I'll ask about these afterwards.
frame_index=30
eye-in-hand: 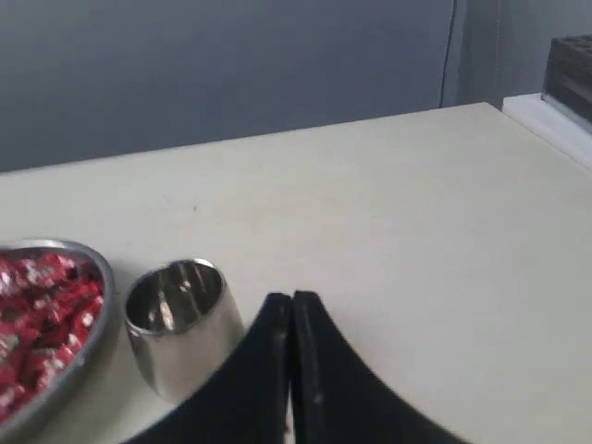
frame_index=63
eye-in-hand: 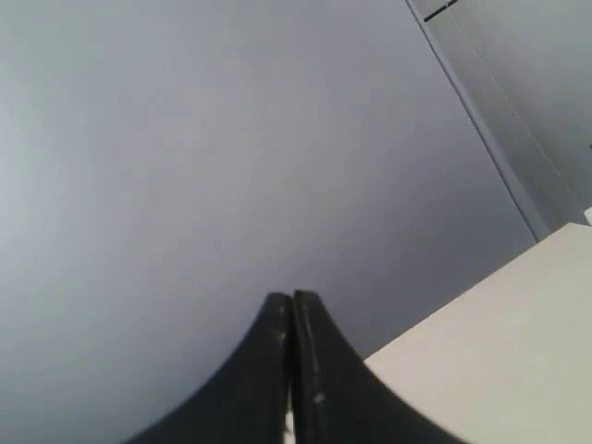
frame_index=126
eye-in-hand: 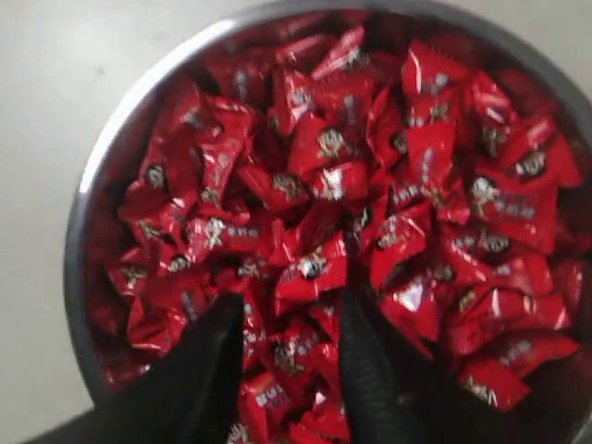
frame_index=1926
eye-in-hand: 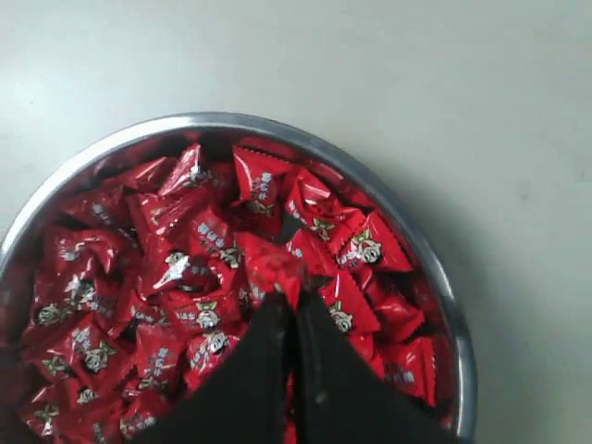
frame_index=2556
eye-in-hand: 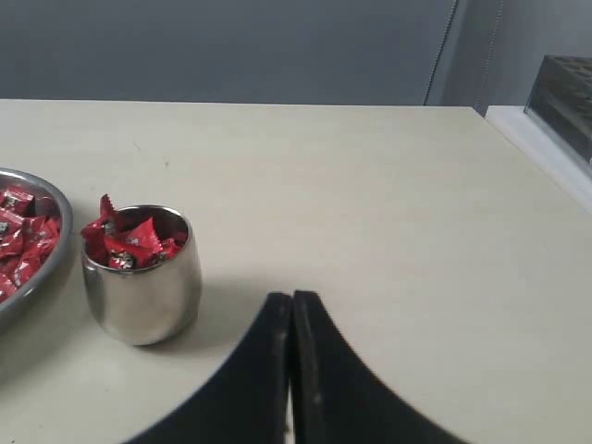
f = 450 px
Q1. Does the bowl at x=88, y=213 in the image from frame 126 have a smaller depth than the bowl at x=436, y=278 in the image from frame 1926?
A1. nope

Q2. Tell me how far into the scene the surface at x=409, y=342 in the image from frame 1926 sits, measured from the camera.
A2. 8.1in

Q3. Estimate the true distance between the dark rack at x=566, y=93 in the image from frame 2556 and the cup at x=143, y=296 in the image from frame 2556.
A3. 21.4in

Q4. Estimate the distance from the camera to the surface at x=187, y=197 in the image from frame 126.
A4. 8.2in

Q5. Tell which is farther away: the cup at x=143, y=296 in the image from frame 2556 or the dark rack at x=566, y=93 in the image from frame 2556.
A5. the dark rack

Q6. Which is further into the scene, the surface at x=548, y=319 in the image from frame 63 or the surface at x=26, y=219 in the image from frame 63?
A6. the surface at x=26, y=219 in the image from frame 63

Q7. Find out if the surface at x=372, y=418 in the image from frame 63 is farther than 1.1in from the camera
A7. yep

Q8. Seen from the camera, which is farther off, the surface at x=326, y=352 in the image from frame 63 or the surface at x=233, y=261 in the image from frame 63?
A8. the surface at x=233, y=261 in the image from frame 63

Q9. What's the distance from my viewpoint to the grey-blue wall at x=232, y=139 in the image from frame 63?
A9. 33.1in

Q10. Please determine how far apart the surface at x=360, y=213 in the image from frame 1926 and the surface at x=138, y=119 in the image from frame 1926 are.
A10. 5.3in

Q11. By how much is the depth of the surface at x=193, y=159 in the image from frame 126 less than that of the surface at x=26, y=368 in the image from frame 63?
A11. 23.8in

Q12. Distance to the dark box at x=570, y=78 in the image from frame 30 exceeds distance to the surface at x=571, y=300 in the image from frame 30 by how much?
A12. 9.5in

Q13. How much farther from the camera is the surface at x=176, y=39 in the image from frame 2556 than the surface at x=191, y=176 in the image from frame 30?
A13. 10.1in

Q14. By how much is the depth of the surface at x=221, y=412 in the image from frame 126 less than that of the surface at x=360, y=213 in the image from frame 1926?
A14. 4.5in

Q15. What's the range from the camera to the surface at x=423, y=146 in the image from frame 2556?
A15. 23.0in

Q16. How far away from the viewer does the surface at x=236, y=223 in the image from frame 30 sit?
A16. 19.3in

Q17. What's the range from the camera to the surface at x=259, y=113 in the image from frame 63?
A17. 33.3in

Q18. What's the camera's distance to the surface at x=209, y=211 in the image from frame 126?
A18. 8.0in

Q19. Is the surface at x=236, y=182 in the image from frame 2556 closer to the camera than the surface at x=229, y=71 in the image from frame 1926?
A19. nope

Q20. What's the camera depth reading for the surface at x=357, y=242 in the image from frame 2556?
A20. 16.4in

